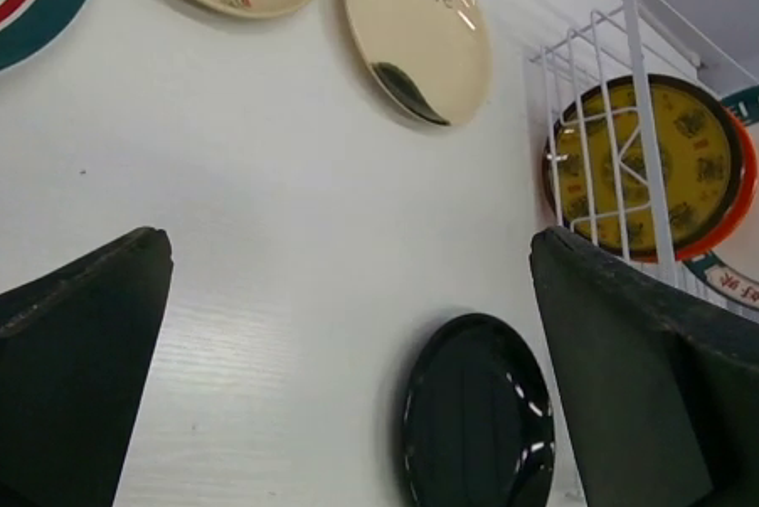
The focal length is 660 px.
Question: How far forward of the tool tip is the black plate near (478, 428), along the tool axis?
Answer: Roughly 5.3 cm

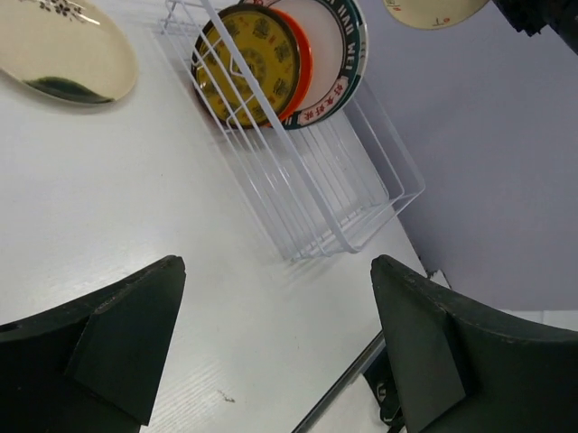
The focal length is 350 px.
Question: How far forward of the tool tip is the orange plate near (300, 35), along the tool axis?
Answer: Roughly 36.6 cm

